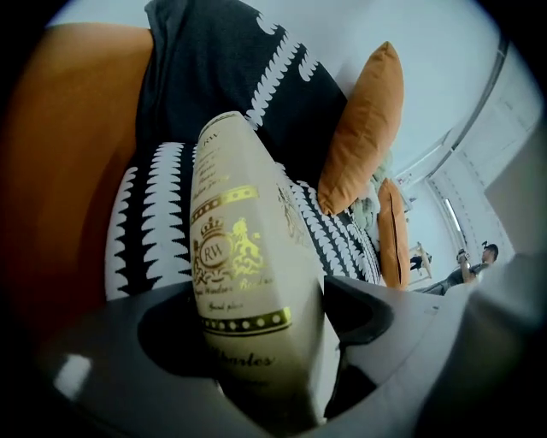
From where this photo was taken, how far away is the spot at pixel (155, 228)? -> about 10.7 centimetres
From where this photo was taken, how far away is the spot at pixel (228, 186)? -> about 8.0 centimetres
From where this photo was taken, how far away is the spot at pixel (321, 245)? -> about 24.7 centimetres
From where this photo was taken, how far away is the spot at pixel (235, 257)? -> about 6.6 centimetres
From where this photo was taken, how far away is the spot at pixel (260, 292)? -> about 6.1 centimetres
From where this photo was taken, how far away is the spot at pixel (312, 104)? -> about 25.6 centimetres
